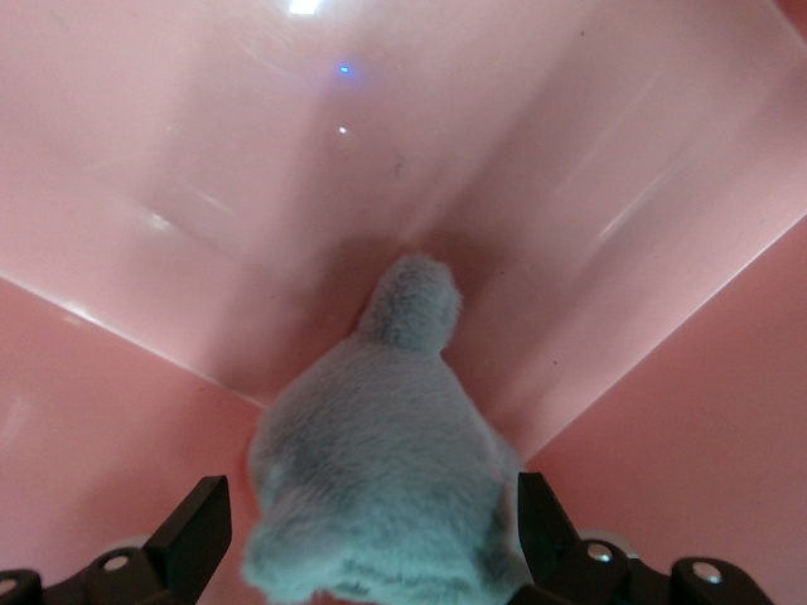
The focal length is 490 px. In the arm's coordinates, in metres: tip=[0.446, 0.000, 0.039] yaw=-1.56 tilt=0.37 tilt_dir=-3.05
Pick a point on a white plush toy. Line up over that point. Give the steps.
White plush toy: pixel (385, 479)
Spot straight below the gripper: (375, 392)
Error right in the picture ≈ 0.003 m
Error up in the picture ≈ 0.028 m (as if seen from straight overhead; perspective puts the point's pixel below the landing spot)
Picture right, in the arm's axes = (cos(yaw), sin(yaw)) = (cos(-1.56), sin(-1.56)) = (0.011, -1.000)
Picture up, in the arm's axes = (-sin(yaw), cos(yaw)) = (1.000, 0.011)
Move = error right · picture right + error up · picture up = 0.003 · (0.011, -1.000) + 0.028 · (1.000, 0.011) = (0.028, -0.003) m
New position = tip + move = (0.446, 0.000) + (0.028, -0.003) = (0.474, -0.003) m
Distance to move = √(0.028² + (-0.003)²) = 0.028 m
Lined up to begin with (within 0.02 m)? 0.028 ≥ 0.02, so no
